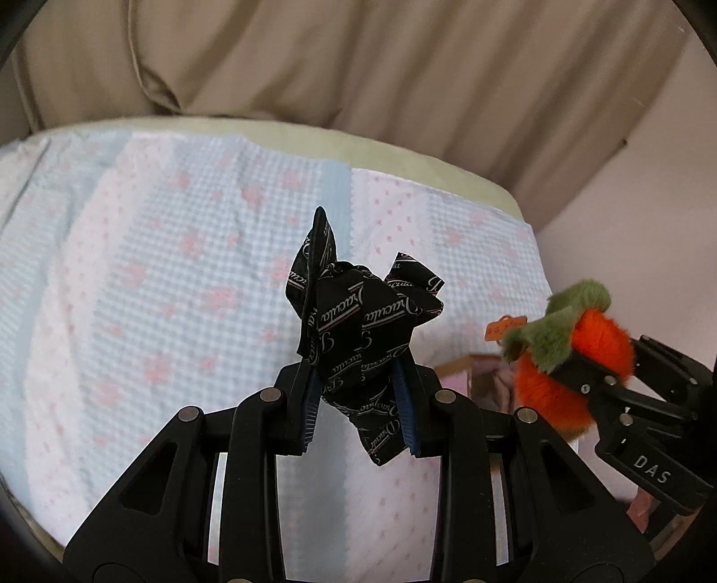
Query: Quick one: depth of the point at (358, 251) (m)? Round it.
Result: 0.49 m
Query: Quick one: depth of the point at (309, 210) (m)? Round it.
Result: 0.50 m
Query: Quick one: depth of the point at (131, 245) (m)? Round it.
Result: 0.35 m
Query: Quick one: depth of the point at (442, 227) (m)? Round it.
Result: 0.59 m
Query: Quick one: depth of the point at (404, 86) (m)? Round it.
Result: 0.54 m
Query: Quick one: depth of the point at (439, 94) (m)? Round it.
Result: 0.56 m
